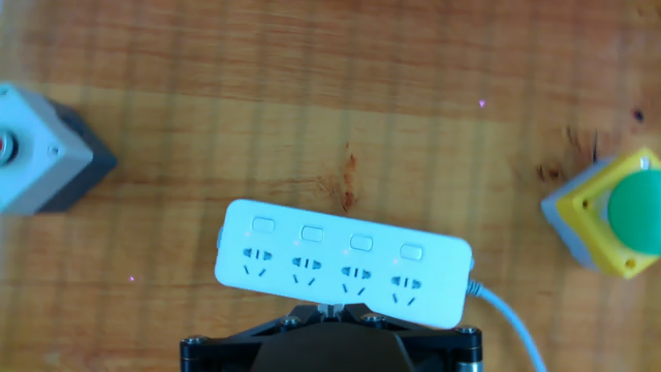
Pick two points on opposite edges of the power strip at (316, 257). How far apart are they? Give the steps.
Physical span ≈ 20.8 cm
Edge pixels: (219, 239), (466, 285)
Span in the image = √((466 - 219)² + (285 - 239)²) = 251 px
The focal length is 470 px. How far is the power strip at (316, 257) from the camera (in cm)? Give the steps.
Depth = focal length · physical span / span in the image = 470 · 20.8 / 251 = 38.9 cm
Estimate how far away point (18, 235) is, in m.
0.425
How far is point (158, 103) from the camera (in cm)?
42.7
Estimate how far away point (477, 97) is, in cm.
41.8
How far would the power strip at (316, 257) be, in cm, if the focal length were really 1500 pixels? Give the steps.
Depth = focal length · physical span / span in the image = 1500 · 20.8 / 251 = 124.3 cm
